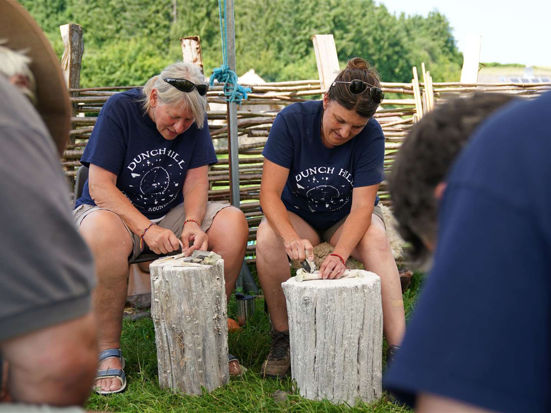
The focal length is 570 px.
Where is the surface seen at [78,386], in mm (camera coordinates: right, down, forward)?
(-343, 314, 998)

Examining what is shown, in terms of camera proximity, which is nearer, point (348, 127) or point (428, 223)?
point (428, 223)

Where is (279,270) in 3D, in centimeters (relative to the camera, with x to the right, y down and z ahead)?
(2, 36, 317)

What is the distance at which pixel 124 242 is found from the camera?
2.99 metres

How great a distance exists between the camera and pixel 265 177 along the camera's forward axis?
3239mm

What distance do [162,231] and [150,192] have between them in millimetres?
317

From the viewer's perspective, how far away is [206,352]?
2.82 meters

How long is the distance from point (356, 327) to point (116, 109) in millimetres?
1740

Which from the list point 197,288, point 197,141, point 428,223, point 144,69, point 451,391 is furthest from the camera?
point 144,69

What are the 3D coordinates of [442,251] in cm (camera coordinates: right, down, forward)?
(22, 6, 74)

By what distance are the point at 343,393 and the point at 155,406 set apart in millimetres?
891

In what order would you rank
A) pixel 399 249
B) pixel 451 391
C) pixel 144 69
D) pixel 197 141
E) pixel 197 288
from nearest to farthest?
pixel 451 391
pixel 197 288
pixel 197 141
pixel 399 249
pixel 144 69

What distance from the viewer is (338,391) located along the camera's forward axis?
2684 millimetres

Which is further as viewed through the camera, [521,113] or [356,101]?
[356,101]

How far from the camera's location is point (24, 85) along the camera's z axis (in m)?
1.15

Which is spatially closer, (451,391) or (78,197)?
(451,391)

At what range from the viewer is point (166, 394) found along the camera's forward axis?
111 inches

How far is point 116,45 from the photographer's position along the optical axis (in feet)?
118

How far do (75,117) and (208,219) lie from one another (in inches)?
87.0

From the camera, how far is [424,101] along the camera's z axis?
564 cm

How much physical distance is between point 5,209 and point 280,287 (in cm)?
239

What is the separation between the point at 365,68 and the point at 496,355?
101 inches

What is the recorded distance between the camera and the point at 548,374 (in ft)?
2.37
